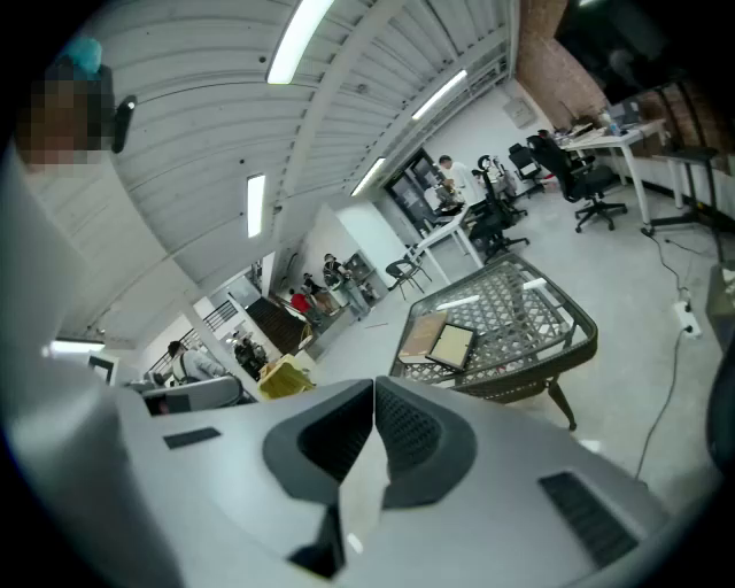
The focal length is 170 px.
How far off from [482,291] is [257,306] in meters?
6.307

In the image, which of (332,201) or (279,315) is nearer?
(332,201)

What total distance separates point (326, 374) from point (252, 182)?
282.0cm

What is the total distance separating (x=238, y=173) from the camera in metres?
1.576

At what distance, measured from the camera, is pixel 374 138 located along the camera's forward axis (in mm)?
2858

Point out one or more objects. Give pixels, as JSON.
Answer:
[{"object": "table", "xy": [540, 346]}]

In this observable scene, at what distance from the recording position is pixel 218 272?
9.676 feet

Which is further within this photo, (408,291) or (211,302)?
(211,302)

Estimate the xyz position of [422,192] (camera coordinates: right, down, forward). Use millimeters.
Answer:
(1455, -3008, 4660)

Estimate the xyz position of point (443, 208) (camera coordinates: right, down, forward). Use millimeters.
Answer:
(1238, -1484, 2747)

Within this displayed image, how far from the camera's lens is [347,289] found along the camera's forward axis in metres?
3.736

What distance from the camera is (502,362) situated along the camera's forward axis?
34.9cm

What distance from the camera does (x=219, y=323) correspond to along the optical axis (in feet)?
14.580

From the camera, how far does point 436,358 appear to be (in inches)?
17.72

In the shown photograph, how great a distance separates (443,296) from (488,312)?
0.321 meters

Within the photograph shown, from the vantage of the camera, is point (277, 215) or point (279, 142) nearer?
point (279, 142)

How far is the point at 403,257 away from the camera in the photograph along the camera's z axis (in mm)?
4198

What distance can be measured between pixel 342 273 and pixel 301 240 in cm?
228.0
